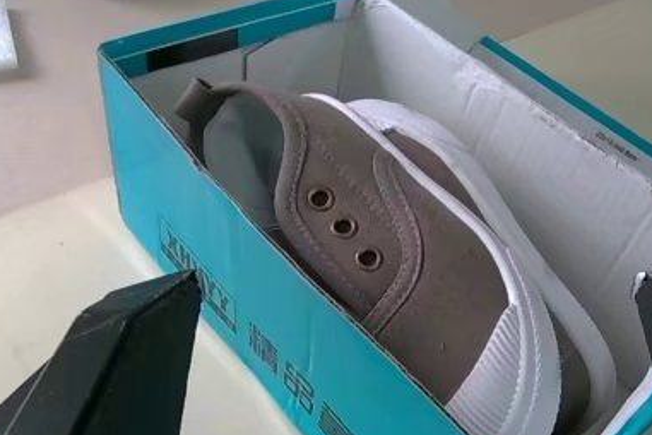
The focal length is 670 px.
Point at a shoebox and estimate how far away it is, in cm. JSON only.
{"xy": [610, 208], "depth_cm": 23.3}
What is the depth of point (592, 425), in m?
0.218
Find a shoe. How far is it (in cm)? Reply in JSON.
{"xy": [392, 244], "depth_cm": 19.7}
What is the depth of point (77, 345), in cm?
7.4
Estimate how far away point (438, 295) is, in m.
0.192
